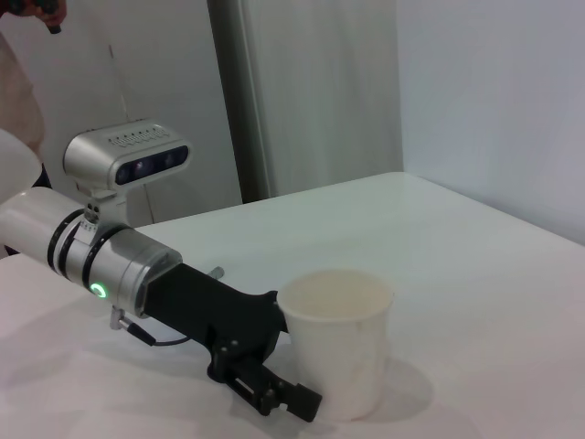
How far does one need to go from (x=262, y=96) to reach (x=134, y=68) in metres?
0.404

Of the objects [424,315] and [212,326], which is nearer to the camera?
[212,326]

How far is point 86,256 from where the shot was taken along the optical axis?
0.377 metres

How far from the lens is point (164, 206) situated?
185.3cm

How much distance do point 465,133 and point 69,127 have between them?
53.37 inches

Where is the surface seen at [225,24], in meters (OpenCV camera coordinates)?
(-0.255, -0.683, 1.935)

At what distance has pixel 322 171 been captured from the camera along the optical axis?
1.537 m

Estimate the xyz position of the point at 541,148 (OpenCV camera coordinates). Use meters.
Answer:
(0.257, -0.076, 0.591)

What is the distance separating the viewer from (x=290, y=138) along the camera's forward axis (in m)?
1.691

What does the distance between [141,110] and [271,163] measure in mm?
453

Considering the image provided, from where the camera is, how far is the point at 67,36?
161.4 cm

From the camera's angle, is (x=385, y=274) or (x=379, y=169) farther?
(x=379, y=169)

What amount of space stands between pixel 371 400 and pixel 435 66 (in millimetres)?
494

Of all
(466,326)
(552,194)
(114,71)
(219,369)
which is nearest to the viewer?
(219,369)

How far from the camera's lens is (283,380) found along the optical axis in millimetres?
350

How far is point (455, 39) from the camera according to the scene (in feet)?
2.210

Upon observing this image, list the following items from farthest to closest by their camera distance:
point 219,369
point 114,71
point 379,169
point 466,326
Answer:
point 114,71, point 379,169, point 466,326, point 219,369

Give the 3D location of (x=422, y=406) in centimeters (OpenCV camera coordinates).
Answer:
(8.2, 12.3, 37.0)

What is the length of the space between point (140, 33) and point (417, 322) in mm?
1506

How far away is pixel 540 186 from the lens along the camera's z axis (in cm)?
60.4

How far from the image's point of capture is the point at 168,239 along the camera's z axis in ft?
2.289

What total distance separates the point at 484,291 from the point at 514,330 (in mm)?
65

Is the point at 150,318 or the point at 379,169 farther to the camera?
the point at 379,169
